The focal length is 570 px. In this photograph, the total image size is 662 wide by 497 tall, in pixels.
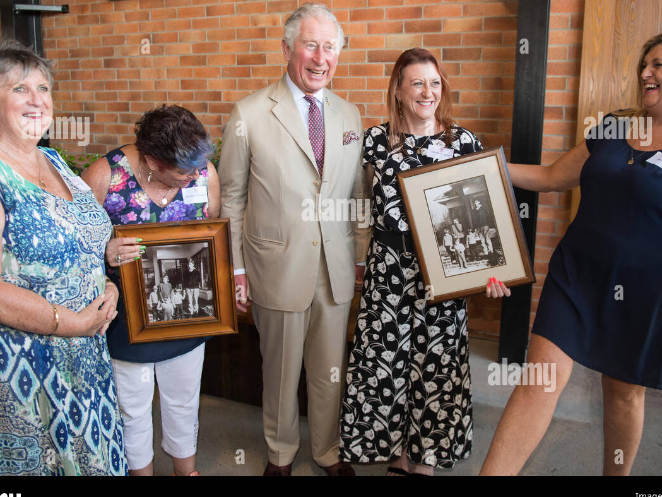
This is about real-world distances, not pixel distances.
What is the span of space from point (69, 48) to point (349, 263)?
3.85 m

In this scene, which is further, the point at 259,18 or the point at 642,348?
the point at 259,18

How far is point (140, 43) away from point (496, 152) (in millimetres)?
3476

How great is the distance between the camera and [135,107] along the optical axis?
467 cm

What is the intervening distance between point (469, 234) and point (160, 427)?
2016mm

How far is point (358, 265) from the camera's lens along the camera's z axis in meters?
2.52

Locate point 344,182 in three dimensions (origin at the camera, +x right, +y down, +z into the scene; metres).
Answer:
(0.06, -0.27, 2.32)

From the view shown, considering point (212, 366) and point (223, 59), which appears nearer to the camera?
point (212, 366)

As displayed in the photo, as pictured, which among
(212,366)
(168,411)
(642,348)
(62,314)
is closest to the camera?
(62,314)

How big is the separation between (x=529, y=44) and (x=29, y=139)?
2561mm

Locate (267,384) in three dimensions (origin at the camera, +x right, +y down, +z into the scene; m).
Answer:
(-0.28, 0.59, 2.49)

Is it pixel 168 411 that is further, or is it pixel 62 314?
pixel 168 411

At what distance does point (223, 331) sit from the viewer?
2133mm

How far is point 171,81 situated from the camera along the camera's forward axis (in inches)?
176

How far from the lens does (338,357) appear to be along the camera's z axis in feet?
8.10

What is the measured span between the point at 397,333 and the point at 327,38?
1.21 m

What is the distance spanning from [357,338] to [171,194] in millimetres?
970

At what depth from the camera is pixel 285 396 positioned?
245 centimetres

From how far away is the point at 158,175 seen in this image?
6.71 ft

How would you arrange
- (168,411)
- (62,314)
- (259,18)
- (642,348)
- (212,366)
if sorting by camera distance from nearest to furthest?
(62,314)
(642,348)
(168,411)
(212,366)
(259,18)

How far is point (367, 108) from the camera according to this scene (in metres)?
3.84

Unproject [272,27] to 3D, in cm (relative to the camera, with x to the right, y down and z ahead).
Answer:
(-42, -157, 402)

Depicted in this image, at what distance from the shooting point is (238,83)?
13.8 ft
